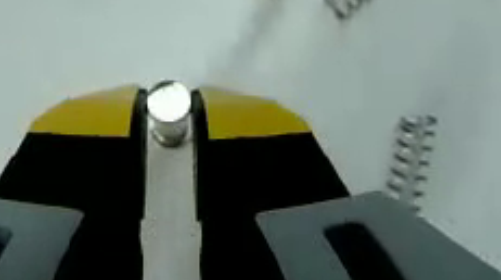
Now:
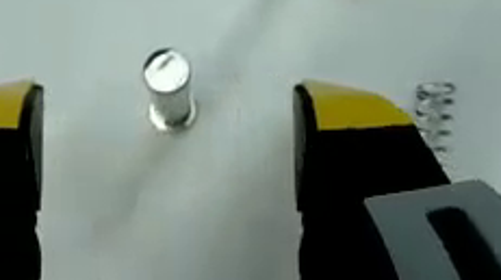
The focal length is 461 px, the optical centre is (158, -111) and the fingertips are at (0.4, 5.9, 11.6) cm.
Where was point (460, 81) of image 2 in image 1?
[442, 113]
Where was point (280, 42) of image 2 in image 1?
[269, 76]
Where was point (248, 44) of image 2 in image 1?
[237, 77]
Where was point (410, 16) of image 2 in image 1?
[395, 48]
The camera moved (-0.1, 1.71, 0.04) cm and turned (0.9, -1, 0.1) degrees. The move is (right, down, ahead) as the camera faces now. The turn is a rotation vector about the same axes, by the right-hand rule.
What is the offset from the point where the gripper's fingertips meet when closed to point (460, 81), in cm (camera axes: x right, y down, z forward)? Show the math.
In image 1: (442, 113)
Lens distortion: too large to triangulate
Depth ≈ 14.3 cm
Right of the camera ≈ 12.1 cm
Down from the camera ≈ 7.7 cm
Offset = (right, down, depth) - fingertips = (12.1, 7.7, 14.3) - (0.4, 5.9, 11.6) = (11.7, 1.8, 2.7) cm
Would closing now pinch that exact spot? no
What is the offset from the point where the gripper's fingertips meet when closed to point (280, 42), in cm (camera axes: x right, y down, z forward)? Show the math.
In image 1: (269, 76)
Lens distortion: too large to triangulate
Depth ≈ 16.3 cm
Right of the camera ≈ 4.6 cm
Down from the camera ≈ 5.8 cm
Offset = (right, down, depth) - fingertips = (4.6, 5.8, 16.3) - (0.4, 5.9, 11.6) = (4.2, -0.1, 4.7) cm
Would closing now pinch that exact spot? no
